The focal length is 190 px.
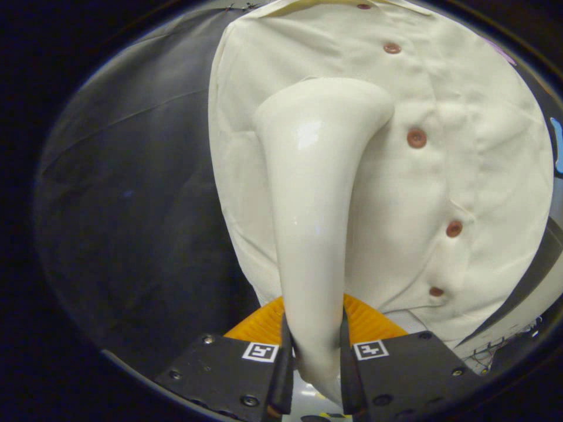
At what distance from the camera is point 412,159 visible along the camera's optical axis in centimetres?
11.4

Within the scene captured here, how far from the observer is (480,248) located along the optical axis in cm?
9.6

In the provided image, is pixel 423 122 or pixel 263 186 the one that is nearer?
pixel 423 122

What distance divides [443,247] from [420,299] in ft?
0.245

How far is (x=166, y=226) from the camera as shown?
11.79 inches

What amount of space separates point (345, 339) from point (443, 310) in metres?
0.156

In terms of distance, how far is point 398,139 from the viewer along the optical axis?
0.377 feet

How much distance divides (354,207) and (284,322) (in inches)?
4.41

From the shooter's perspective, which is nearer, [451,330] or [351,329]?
[351,329]

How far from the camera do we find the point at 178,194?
0.310 meters

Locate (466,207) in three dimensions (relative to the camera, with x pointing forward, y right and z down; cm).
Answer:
(10.1, 14.7, -0.6)

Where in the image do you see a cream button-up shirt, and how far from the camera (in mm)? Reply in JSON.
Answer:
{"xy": [467, 152], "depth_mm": 89}

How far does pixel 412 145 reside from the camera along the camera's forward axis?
11.2 cm

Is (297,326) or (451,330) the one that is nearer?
(297,326)

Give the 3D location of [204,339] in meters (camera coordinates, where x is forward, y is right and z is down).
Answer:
(0.067, -0.042, 0.069)

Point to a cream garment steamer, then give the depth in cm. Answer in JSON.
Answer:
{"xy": [314, 193], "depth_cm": 8.9}

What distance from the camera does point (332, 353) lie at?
0.082 metres

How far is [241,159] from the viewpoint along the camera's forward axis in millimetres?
196

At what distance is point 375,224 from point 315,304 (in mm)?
93
